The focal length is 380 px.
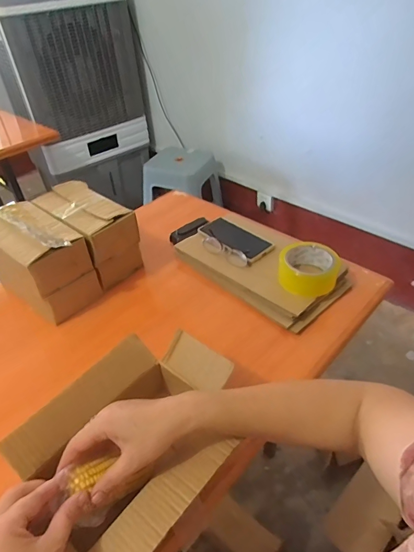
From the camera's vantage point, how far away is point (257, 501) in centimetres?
113.7

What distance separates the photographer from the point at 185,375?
0.523 m

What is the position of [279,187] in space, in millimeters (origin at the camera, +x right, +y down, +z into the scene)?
(380, -465, 2012)

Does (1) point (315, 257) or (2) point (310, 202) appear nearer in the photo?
(1) point (315, 257)

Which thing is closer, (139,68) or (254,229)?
(254,229)

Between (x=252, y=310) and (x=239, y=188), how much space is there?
1.484m

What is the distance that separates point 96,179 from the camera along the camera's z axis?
219.6 centimetres

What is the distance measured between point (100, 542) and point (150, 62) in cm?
225.2

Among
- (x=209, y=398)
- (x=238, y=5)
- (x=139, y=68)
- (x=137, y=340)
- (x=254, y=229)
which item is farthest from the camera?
(x=139, y=68)

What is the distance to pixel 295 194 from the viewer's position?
195.2cm

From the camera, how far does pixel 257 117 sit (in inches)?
73.40

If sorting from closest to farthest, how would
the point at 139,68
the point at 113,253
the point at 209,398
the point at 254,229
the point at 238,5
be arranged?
the point at 209,398 < the point at 113,253 < the point at 254,229 < the point at 238,5 < the point at 139,68

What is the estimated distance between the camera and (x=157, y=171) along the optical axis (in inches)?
77.01

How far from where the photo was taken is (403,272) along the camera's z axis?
1.700 meters

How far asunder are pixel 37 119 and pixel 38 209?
4.384 ft

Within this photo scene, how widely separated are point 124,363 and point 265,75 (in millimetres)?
1603

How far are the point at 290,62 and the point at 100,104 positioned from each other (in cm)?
103.8

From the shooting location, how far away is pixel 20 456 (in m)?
0.431

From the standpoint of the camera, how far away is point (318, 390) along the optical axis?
0.418m

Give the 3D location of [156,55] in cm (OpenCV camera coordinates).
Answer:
(-27.3, -118.5, 205.5)

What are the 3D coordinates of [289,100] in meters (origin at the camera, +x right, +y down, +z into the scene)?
(0.358, -0.760, 1.654)

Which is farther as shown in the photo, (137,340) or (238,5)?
(238,5)

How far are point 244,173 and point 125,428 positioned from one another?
1.893m
